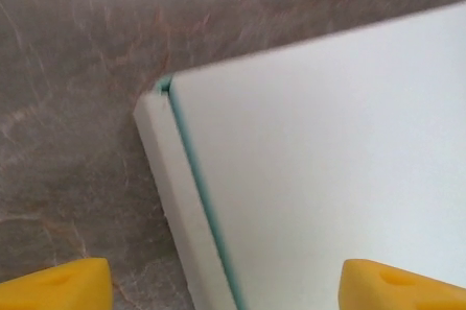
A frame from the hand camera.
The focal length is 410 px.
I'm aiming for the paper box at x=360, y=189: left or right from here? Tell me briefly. From what I can see, right.
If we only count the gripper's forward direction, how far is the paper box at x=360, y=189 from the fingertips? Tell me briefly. Roughly 0.037 metres.
